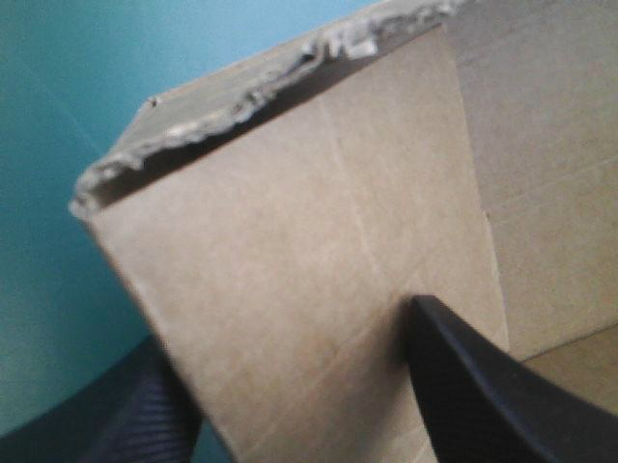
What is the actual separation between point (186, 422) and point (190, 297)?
3.6 centimetres

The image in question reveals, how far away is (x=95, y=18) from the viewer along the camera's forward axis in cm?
24.8

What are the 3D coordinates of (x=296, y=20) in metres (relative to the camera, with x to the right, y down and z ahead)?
(-0.005, -0.105, 0.267)

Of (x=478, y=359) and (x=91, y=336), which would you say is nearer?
(x=478, y=359)

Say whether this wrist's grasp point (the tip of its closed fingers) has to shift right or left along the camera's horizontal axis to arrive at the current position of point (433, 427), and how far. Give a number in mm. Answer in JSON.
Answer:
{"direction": "right", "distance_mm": 26}

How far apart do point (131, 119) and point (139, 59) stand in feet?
0.105

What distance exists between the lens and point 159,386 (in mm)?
84

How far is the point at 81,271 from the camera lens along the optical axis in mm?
241

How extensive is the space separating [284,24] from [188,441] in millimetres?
224

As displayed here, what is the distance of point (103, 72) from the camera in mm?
247

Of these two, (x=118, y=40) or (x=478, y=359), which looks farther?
(x=118, y=40)

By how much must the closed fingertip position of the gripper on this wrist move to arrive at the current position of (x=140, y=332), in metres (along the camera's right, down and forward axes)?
(-0.085, 0.032, 0.124)

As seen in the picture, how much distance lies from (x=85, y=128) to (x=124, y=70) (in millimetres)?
36

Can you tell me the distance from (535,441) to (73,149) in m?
0.240

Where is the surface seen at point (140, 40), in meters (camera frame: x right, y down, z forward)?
(-0.086, -0.087, 0.251)

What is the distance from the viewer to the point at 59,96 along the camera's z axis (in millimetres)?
243

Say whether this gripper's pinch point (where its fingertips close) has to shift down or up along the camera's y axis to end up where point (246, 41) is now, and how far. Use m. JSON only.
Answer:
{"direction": "up", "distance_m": 0.122}

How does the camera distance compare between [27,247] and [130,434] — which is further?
[27,247]

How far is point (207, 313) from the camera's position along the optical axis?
0.268ft

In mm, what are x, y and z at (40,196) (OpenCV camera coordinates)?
(-131, -6, 239)

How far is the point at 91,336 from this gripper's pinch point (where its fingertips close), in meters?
0.165

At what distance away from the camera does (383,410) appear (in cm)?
12.4

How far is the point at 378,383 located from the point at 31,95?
220 millimetres

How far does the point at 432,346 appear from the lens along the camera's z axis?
0.101m

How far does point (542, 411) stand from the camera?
0.069 meters
